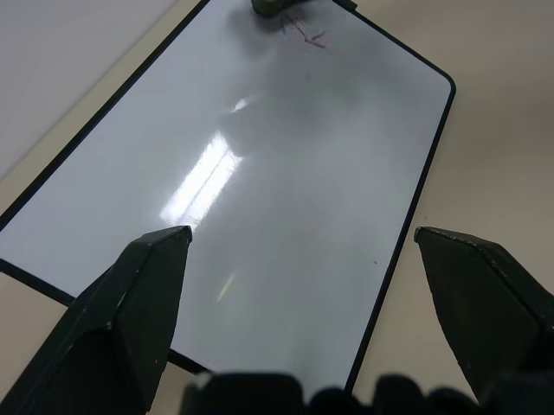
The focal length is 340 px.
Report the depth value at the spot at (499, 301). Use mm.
69 millimetres from the camera.
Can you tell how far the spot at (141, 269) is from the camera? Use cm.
About 7.0 centimetres.
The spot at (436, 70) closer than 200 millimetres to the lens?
Nope.
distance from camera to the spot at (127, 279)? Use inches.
Roughly 2.6 inches from the viewpoint.
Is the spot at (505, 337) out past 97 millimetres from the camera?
Nope.
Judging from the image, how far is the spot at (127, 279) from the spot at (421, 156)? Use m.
Around 0.259 metres, point to point.
